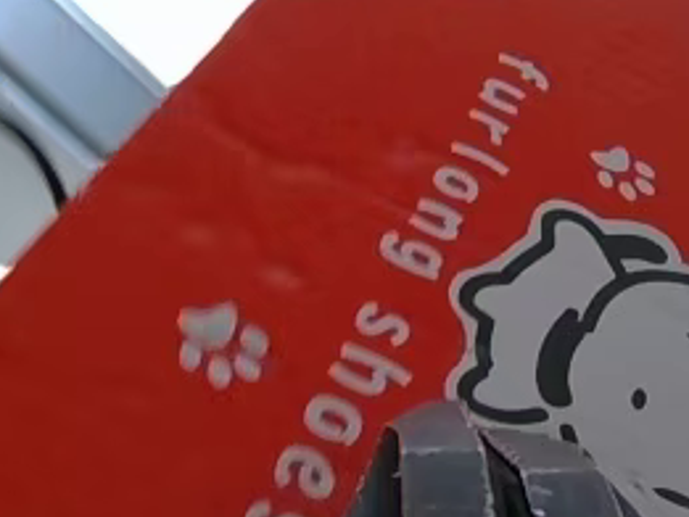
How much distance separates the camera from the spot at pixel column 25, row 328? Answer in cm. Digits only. 12.9
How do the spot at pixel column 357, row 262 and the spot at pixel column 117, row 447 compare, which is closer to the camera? spot at pixel column 117, row 447
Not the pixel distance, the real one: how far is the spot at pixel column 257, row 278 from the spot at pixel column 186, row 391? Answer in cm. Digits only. 2.0
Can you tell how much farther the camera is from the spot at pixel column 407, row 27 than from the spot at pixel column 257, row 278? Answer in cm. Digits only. 4.1
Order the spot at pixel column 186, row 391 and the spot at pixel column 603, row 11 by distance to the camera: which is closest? spot at pixel column 186, row 391
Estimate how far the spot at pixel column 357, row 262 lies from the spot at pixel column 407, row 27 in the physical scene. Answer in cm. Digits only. 5.3
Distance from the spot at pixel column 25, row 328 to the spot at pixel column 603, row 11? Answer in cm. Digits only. 11.7
